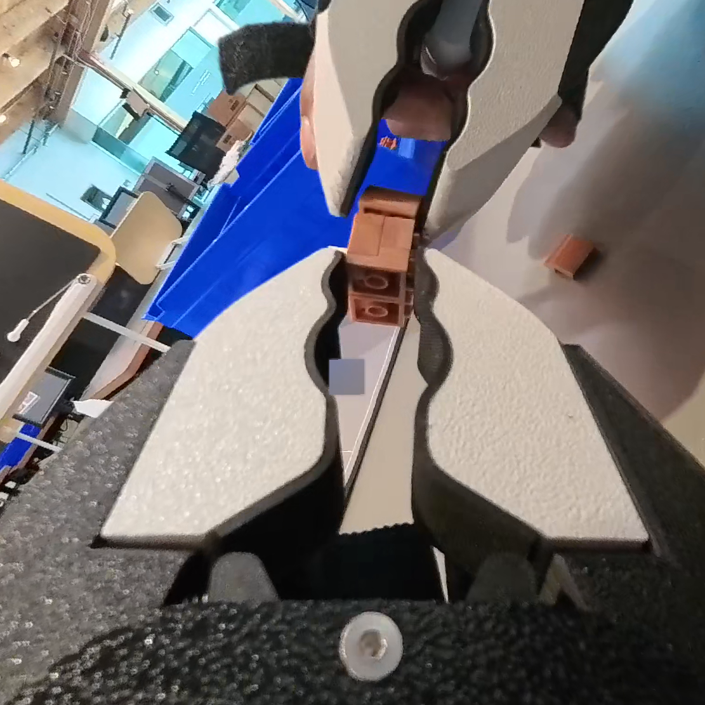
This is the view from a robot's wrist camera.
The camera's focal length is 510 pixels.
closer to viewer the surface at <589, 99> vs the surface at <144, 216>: the surface at <589, 99>
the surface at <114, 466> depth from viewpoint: 7.5 centimetres
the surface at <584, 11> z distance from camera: 13.3 centimetres
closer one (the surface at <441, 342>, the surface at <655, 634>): the surface at <655, 634>
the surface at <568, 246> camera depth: 21.1 centimetres
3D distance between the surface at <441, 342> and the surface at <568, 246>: 14.7 centimetres
